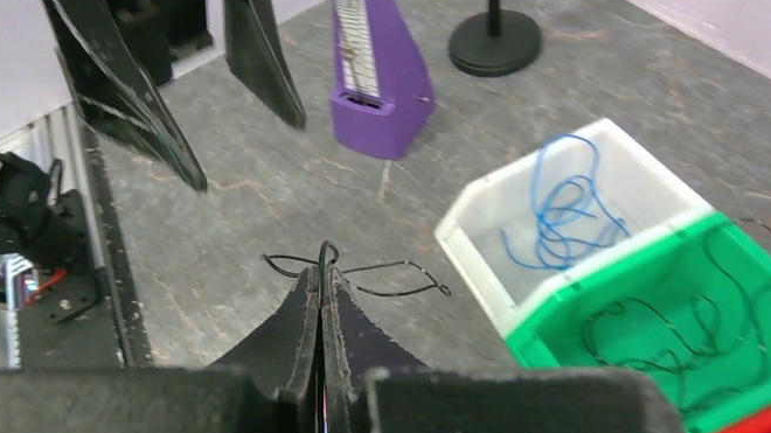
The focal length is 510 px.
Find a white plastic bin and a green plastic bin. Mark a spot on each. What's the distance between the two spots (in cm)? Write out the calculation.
White plastic bin: pixel (646, 196), depth ~ 43.3 cm
Green plastic bin: pixel (598, 328), depth ~ 42.1 cm
Offset in the image plane ~ 12.1 cm
Depth offset = 43.3 - 42.1 = 1.2 cm
Straight-line distance = sqrt(offset in the image plane**2 + depth offset**2) = sqrt(12.1**2 + 1.2**2) = 12.2 cm
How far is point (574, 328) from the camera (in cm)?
42.2
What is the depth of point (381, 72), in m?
0.522
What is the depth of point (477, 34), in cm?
64.7
